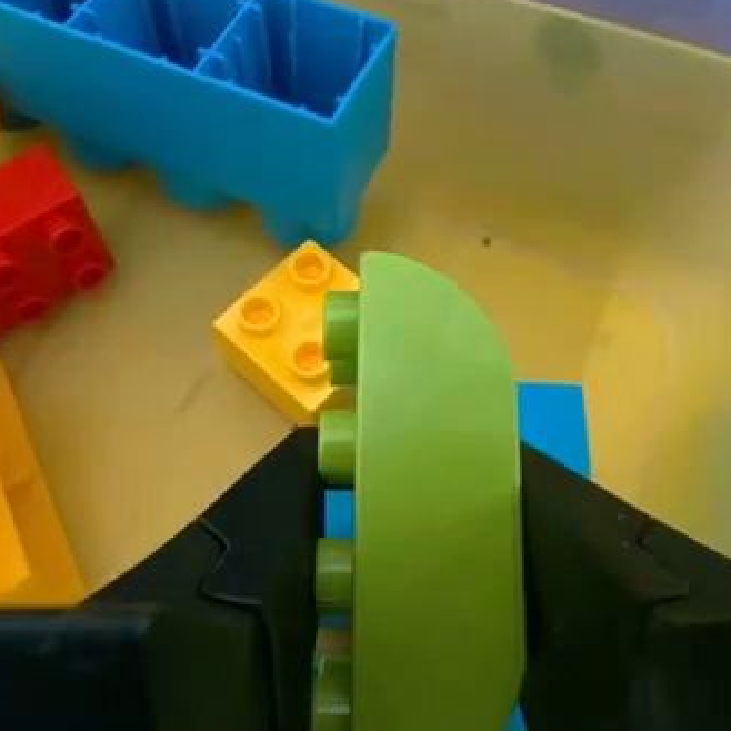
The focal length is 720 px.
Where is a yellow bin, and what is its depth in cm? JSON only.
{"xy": [636, 185], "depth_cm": 16.7}
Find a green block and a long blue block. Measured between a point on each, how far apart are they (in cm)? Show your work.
Green block: pixel (438, 625), depth ≈ 7.7 cm
Long blue block: pixel (196, 74), depth ≈ 14.8 cm
Offset across the image ≈ 9.4 cm
Depth offset = 14.8 - 7.7 = 7.1 cm
Total distance = √(offset across the image² + depth offset²) = √(9.4² + 7.1²) = 11.8 cm
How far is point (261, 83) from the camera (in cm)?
16.4
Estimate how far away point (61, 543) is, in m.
0.15
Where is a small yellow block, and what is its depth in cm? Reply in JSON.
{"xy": [272, 323], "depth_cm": 16.1}
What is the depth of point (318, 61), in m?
0.16
